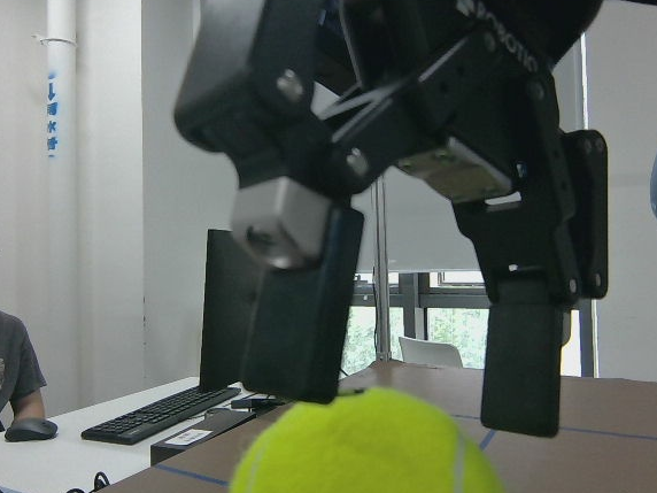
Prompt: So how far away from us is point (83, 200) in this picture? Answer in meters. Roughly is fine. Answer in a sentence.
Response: It's about 2.5 m away.

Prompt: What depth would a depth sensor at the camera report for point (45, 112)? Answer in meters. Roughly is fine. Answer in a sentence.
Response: That's 2.6 m.

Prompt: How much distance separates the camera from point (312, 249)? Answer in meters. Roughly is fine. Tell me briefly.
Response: 0.1 m, roughly.

